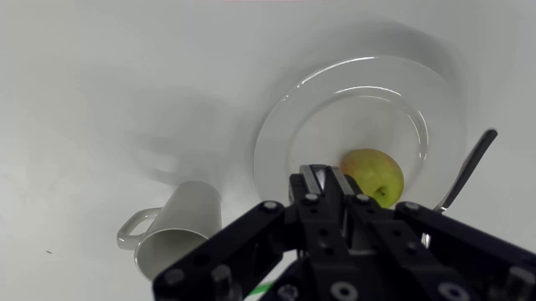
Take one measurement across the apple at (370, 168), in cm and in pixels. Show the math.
Actual size: about 7.1 cm
Edges: (352, 150), (400, 197)
Size in the image = sqrt((400 - 352)^2 + (197 - 150)^2) = 67 px
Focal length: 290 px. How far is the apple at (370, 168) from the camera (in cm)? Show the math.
Depth = focal length * actual size / size in the image = 290 * 7.1 / 67 = 30.7 cm
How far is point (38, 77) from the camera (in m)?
0.311
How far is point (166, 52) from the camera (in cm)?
30.6
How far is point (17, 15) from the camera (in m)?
0.285
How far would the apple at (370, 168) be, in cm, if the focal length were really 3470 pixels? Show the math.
Depth = focal length * actual size / size in the image = 3470 * 7.1 / 67 = 367.7 cm
